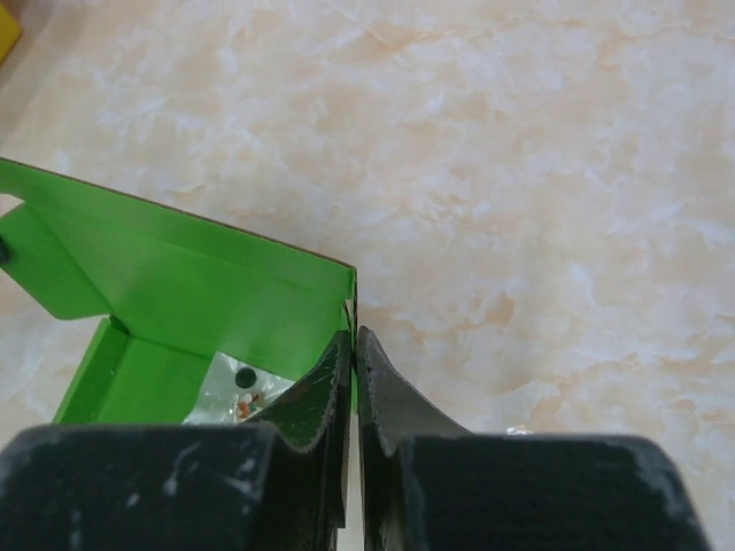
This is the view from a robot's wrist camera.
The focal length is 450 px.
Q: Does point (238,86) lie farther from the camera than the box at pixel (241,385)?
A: Yes
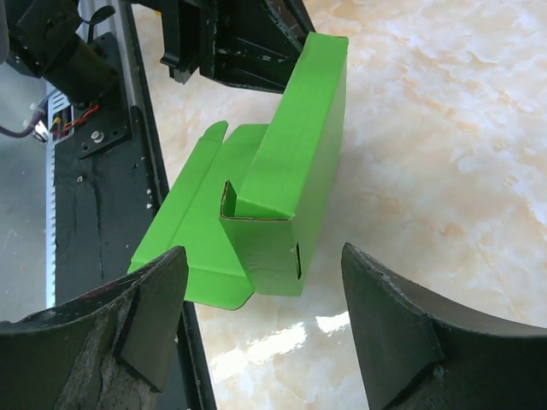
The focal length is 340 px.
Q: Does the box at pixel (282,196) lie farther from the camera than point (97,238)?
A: No
